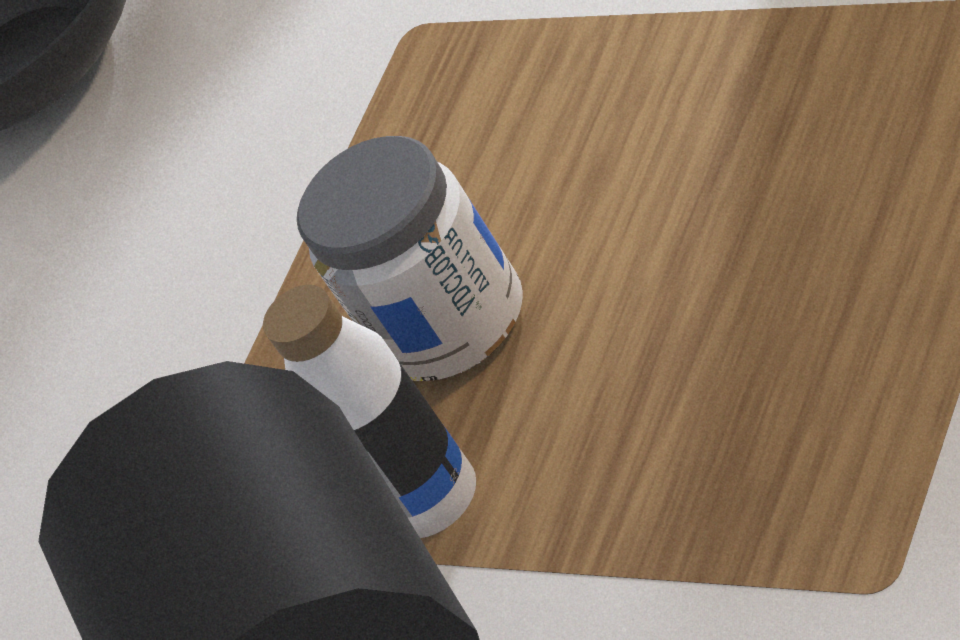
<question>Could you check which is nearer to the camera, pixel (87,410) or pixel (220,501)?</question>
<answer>pixel (220,501)</answer>
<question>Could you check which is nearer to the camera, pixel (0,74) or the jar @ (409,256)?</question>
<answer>the jar @ (409,256)</answer>
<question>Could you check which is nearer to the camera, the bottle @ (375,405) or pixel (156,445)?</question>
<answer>pixel (156,445)</answer>
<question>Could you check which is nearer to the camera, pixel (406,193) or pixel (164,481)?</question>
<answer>pixel (164,481)</answer>
